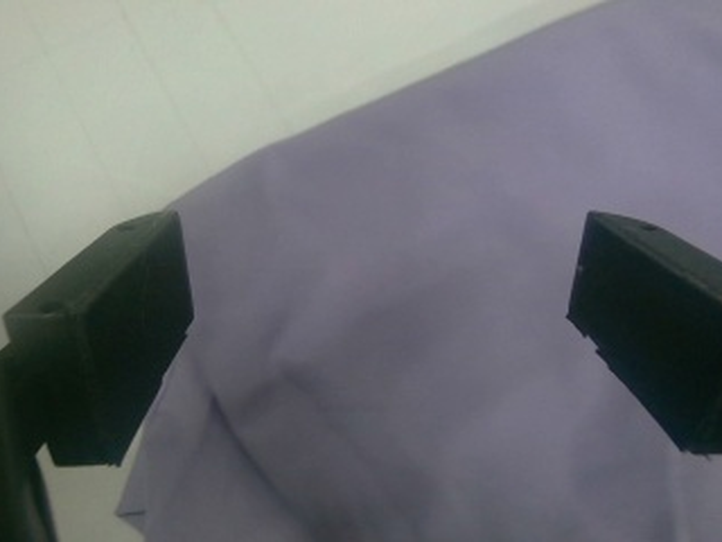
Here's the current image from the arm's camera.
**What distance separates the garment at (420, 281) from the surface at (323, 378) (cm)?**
4.0 centimetres.

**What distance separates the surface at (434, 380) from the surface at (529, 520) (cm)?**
4.3 centimetres.

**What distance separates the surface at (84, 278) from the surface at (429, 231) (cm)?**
9.8 centimetres.

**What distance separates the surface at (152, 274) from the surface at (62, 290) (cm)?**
1.6 centimetres.

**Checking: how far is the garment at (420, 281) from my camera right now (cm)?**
14.4 centimetres.

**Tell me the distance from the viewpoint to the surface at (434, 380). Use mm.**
135 millimetres.

